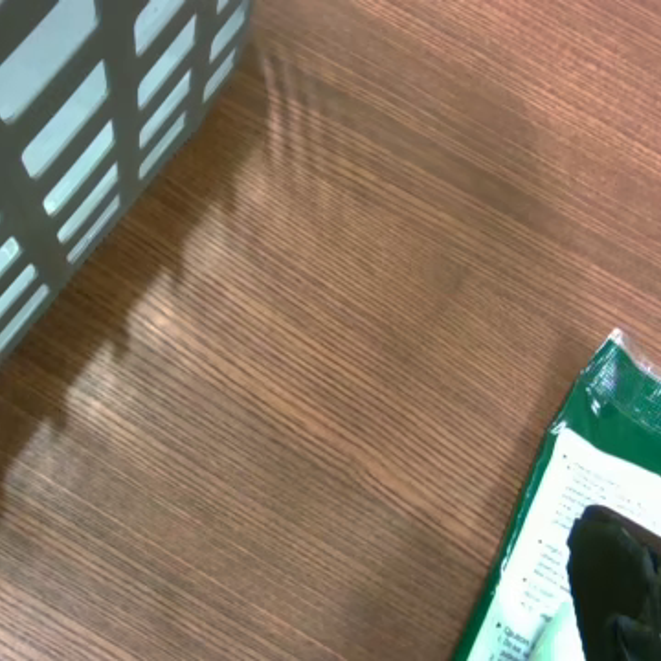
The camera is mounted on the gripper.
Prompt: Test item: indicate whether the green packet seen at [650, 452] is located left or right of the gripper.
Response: right

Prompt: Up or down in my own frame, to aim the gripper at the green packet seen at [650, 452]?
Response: down

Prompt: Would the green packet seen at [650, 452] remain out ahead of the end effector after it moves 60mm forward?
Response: yes

